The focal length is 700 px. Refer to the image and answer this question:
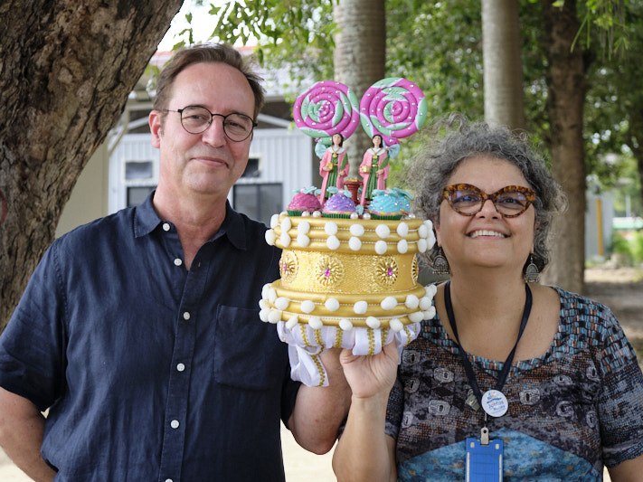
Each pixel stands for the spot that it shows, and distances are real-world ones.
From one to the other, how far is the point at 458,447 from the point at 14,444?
4.76 ft

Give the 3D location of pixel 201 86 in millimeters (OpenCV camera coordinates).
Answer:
(-395, -508, 2303)

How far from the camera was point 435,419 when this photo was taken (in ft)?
7.74

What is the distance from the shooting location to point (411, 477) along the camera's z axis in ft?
7.72

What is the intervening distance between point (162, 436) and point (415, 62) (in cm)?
993

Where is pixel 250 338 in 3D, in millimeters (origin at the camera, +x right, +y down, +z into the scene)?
(-231, 321, 2301)

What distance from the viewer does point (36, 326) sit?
7.45 ft

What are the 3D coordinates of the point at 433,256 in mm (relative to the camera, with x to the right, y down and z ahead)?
(424, 58, 2640)

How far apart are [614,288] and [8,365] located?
807 inches

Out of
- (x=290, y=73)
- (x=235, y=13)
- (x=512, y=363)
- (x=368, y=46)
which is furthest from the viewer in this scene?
(x=290, y=73)

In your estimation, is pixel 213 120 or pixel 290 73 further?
pixel 290 73

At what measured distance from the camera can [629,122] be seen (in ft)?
51.3

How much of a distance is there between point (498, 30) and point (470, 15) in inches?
164

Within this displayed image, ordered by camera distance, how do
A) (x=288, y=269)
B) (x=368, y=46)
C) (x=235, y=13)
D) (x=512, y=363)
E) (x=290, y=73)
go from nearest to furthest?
(x=288, y=269) → (x=512, y=363) → (x=235, y=13) → (x=368, y=46) → (x=290, y=73)

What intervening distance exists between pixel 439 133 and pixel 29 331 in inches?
70.2

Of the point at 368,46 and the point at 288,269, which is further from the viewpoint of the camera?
the point at 368,46

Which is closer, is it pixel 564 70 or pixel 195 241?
pixel 195 241

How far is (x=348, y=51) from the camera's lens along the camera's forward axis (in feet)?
16.2

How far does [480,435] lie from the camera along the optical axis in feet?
7.55

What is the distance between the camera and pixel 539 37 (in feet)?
36.1

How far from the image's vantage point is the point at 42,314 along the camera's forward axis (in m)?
2.28

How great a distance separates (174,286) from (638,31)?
11616 millimetres

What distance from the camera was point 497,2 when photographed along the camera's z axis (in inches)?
279
